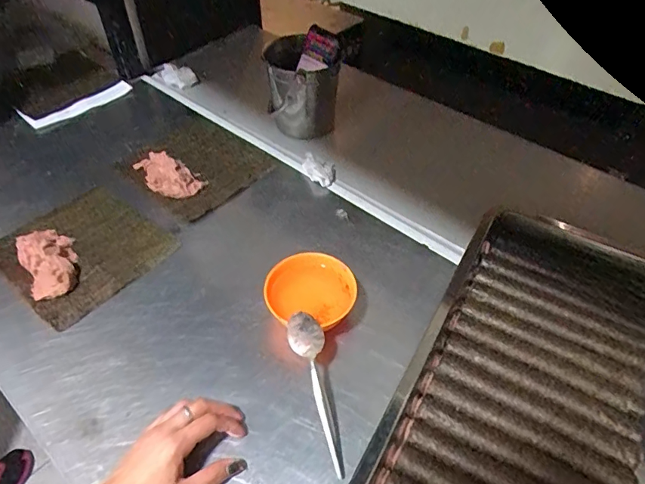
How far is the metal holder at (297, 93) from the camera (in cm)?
81.8
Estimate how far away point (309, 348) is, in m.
0.476
